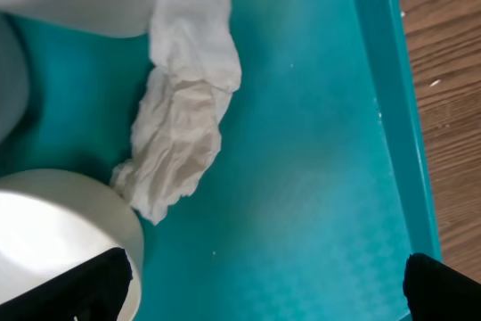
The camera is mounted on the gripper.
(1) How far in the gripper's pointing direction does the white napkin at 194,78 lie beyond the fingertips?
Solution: Approximately 0.078 m
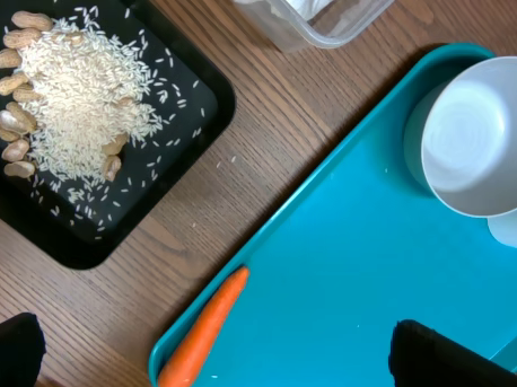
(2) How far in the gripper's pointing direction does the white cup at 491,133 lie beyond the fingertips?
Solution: Approximately 0.240 m
